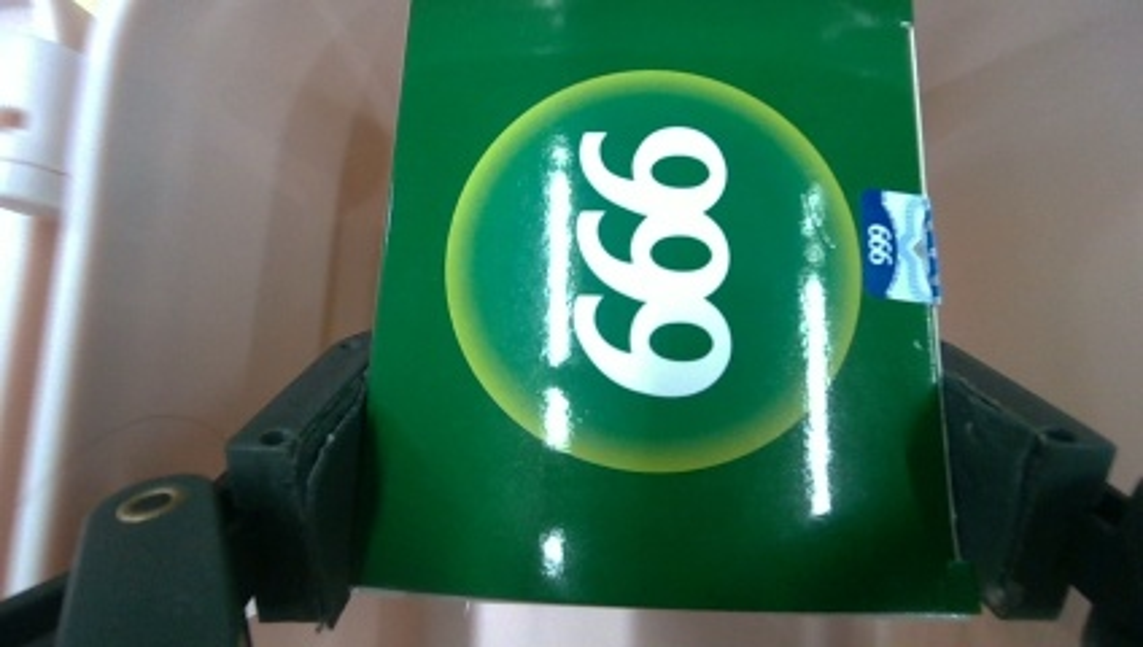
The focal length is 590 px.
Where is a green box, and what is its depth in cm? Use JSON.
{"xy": [656, 440], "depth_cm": 7.7}
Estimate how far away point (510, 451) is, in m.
0.077
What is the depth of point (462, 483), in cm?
7.7
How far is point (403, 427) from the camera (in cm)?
7.9
